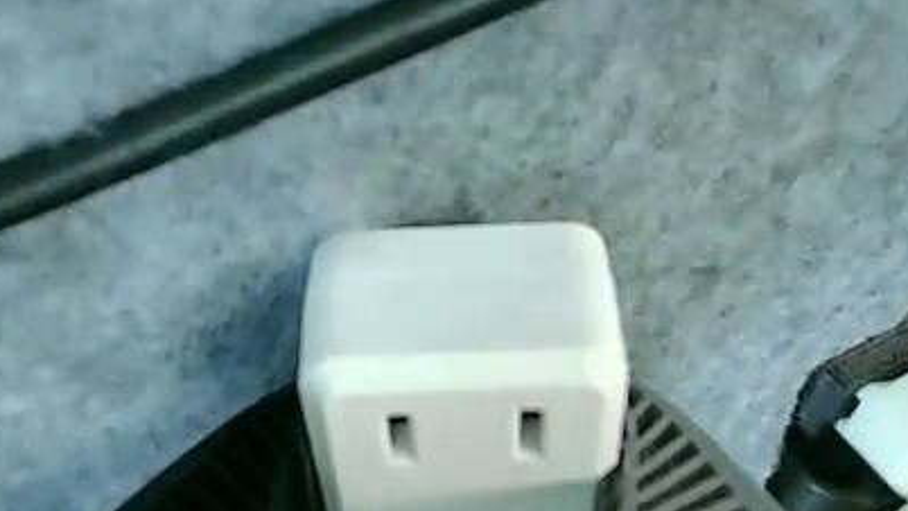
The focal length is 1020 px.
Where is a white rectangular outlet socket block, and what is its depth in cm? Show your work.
Position in the image: (466, 367)
Opposite edges: (308, 423), (622, 423)
Apparent size = 622 − 308 = 314 px
Real size ≈ 3.2 cm
Distance from the camera = focal length × real size / apparent size = 1020 × 3.2 / 314 = 10.4 cm
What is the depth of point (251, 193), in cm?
10.8
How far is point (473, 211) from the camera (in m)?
0.121
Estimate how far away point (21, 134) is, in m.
0.095
